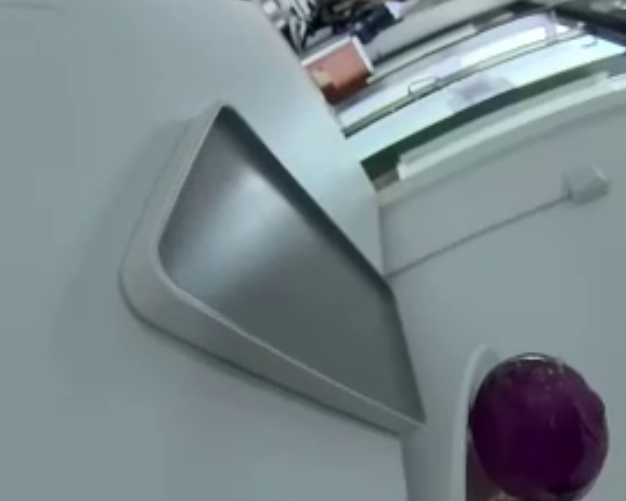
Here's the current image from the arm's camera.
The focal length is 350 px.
<question>Which is at less depth: the spot at pixel (337, 52) or the spot at pixel (552, 323)?</question>
<answer>the spot at pixel (552, 323)</answer>
<question>Which is at less depth: the tray at (272, 272) or the spot at pixel (221, 298)?</question>
<answer>the spot at pixel (221, 298)</answer>
<question>Which is at less depth: the spot at pixel (562, 284) or the spot at pixel (460, 253)?</question>
<answer>the spot at pixel (562, 284)</answer>
<question>Which is at less depth: the spot at pixel (478, 228) or the spot at pixel (580, 35)?</question>
<answer>the spot at pixel (478, 228)</answer>
<question>What distance is there between the spot at pixel (562, 284) and the tray at (272, 272)?</question>
<answer>approx. 54.3 cm</answer>
<question>Checking: how far is the spot at pixel (552, 323) from the spot at pixel (580, 35)?</question>
<answer>approx. 282.2 cm</answer>
